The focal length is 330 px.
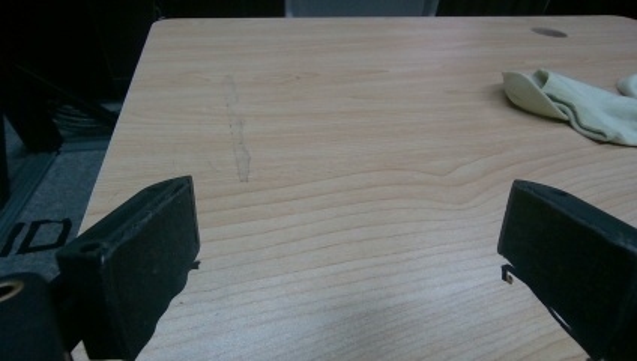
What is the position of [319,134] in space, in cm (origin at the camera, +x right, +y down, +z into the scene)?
(0.0, -3.3, 23.2)

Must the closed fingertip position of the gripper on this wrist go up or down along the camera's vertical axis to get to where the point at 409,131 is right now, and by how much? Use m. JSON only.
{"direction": "up", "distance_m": 0.044}

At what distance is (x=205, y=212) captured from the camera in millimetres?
169

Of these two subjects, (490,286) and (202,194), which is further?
(202,194)

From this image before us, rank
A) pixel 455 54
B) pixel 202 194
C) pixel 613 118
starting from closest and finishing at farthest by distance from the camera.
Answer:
pixel 202 194, pixel 613 118, pixel 455 54

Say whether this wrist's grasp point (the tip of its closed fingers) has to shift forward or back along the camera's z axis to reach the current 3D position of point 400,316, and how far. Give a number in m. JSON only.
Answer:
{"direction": "forward", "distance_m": 0.018}

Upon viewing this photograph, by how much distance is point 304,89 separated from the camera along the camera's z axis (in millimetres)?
286

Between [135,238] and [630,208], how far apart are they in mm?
252

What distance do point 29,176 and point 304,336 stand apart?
1280 mm

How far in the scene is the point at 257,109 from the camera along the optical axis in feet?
0.84

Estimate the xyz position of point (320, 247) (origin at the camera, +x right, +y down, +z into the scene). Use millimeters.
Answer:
(1, 32, 156)

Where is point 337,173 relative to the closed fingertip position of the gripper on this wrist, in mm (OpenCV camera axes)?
(2, -12, 86)

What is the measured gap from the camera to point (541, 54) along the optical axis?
403 mm

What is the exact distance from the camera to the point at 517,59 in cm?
38.4

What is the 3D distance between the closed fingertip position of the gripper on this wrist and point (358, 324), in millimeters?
52

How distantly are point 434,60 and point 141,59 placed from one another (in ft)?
1.01

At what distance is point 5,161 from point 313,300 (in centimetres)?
121.7

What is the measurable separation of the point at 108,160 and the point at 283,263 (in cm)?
13.3

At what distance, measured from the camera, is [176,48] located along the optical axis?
0.35 m

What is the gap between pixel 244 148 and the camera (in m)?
0.21

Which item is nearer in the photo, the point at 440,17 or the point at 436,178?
the point at 436,178

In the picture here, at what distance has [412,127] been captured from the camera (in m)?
0.25

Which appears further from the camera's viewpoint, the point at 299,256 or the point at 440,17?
the point at 440,17

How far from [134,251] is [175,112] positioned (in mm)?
207

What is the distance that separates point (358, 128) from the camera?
0.24m

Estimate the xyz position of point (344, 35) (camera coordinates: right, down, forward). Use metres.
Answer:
(0.033, -0.186, 0.417)

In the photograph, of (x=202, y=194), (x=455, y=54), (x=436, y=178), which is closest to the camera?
(x=202, y=194)
